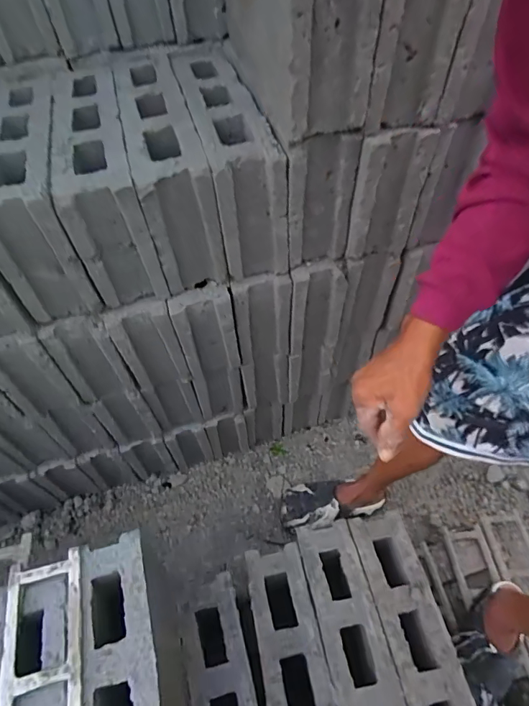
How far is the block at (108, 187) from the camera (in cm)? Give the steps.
Edges: (66, 74), (126, 304)
Real size ≈ 37.4 cm
Size in the image = √((126 - 66)² + (304 - 74)²) = 238 px
Focal length ≈ 420 px
Depth = focal length × real size / size in the image = 420 × 37.4 / 238 = 66.0 cm
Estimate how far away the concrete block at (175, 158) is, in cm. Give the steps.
Edges: (135, 58), (204, 281)
Real size ≈ 37.6 cm
Size in the image = √((204 - 135)² + (281 - 58)²) = 233 px
Depth = focal length × real size / size in the image = 420 × 37.6 / 233 = 67.8 cm
